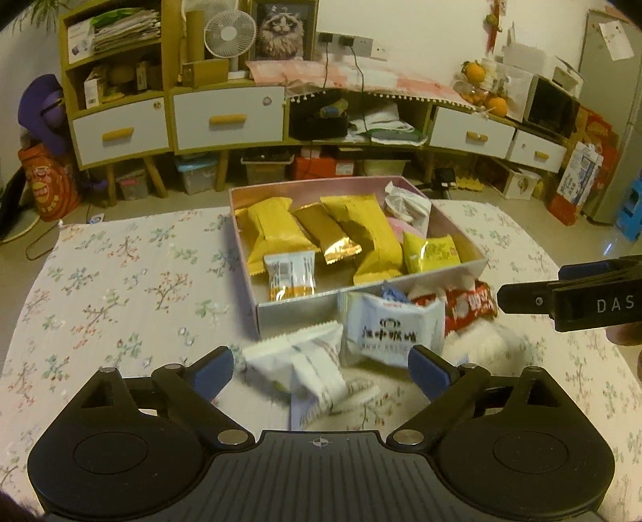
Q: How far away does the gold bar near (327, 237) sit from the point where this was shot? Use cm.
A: 30.7 centimetres
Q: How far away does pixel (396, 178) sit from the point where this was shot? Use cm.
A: 41.8 centimetres
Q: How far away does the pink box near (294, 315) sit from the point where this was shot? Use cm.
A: 24.0 centimetres
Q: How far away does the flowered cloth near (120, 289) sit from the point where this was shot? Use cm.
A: 27.7 centimetres
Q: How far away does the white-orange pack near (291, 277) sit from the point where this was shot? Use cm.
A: 27.6 centimetres
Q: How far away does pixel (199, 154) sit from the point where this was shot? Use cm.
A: 95.4 centimetres
